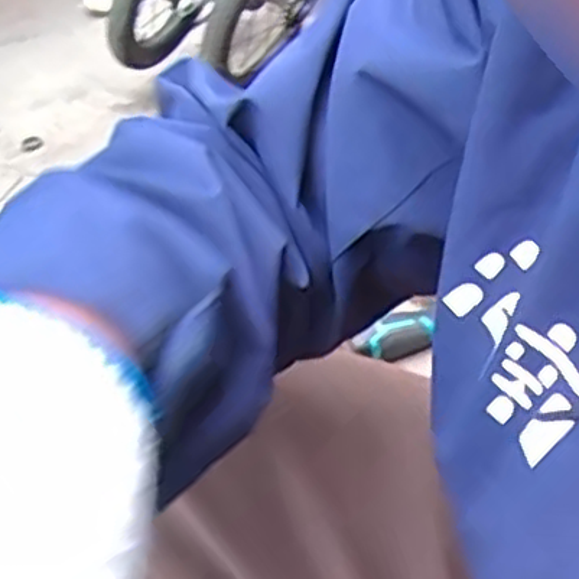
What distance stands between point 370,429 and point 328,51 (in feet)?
0.706

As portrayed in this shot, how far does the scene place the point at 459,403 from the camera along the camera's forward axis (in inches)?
11.55

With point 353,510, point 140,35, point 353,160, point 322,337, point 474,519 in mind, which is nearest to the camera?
point 474,519

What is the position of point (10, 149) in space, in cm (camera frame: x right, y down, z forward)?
(-47.4, -23.8, 147.6)

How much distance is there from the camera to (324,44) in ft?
1.073

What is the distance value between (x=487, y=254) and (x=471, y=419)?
0.176 ft

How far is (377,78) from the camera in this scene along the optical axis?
0.308 metres

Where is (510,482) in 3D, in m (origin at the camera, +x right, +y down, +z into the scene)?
(0.067, 0.059, 0.271)

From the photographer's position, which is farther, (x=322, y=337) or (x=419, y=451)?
(x=419, y=451)

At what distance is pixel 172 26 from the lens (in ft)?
4.662

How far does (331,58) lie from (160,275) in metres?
0.138

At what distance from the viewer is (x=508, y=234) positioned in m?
0.278

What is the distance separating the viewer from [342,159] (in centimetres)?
32.2

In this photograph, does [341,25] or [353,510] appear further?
[353,510]

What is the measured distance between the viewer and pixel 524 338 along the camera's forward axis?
0.857ft

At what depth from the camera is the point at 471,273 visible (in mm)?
286

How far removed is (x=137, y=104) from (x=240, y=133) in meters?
1.256

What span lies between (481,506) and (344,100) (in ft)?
0.486

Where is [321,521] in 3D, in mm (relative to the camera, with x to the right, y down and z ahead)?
(16, 116, 443)

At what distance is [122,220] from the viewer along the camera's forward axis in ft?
0.799

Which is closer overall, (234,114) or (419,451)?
(234,114)

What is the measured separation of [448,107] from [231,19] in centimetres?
99.6

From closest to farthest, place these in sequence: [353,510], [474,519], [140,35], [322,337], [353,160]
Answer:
[474,519] < [353,160] < [322,337] < [353,510] < [140,35]
